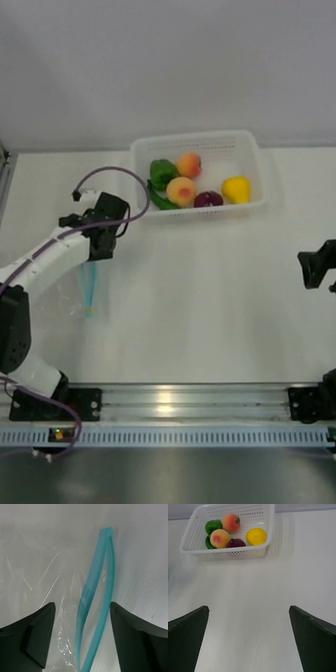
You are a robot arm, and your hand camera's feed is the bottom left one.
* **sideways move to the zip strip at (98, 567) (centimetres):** 2.5 to the right
